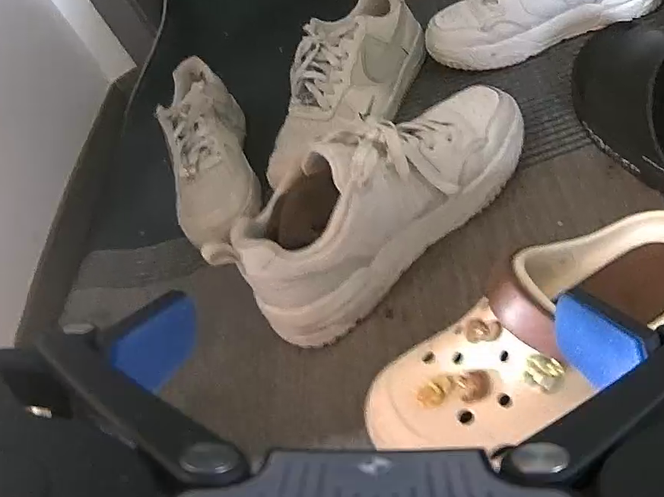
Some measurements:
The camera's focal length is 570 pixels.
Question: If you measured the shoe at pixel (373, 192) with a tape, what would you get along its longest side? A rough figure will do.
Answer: It comes to about 27cm.

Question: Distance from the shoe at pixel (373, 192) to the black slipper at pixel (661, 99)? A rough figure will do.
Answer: approx 24cm

